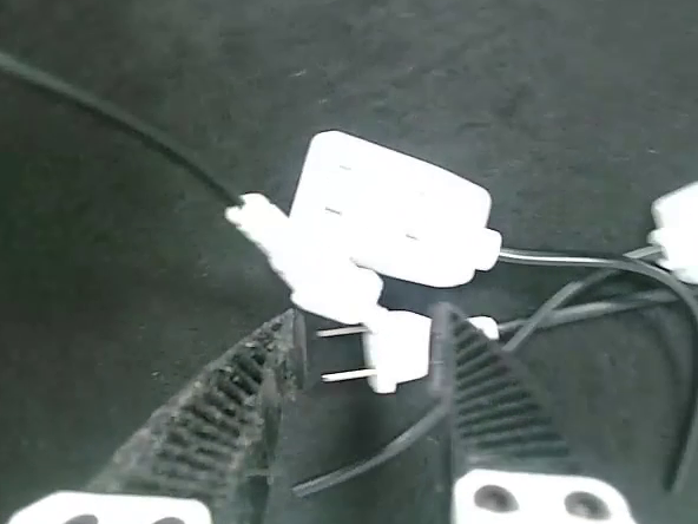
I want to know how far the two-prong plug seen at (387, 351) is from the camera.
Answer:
14.6cm
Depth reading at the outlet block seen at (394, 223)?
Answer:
13.9cm
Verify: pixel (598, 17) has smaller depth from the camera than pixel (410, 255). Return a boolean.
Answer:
false
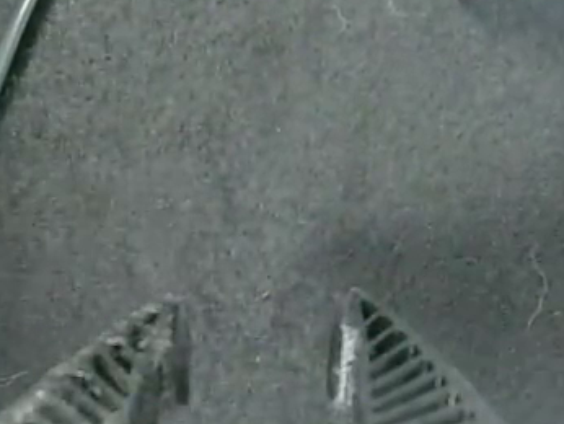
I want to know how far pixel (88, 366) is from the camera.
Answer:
10.6cm
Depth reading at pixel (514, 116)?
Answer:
15.3cm
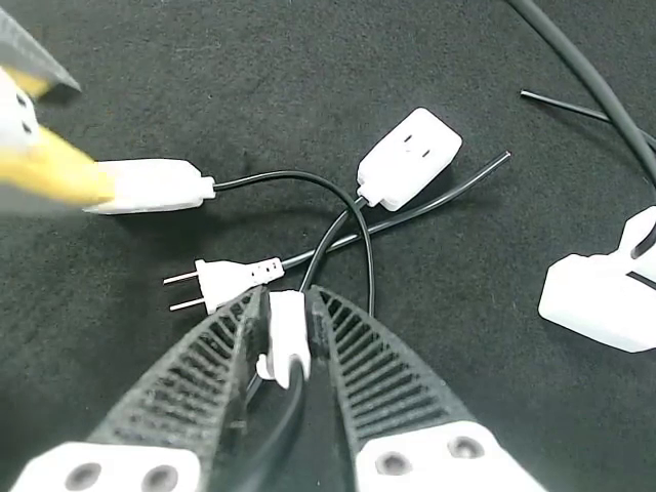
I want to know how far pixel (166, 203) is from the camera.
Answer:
20.1cm
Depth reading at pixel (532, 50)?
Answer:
28.5cm
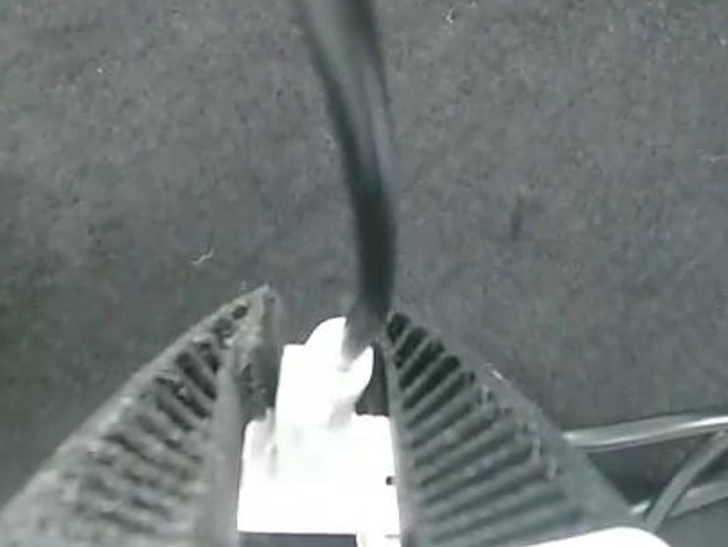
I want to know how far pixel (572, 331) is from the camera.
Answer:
16.6cm
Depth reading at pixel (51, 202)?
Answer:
16.4cm
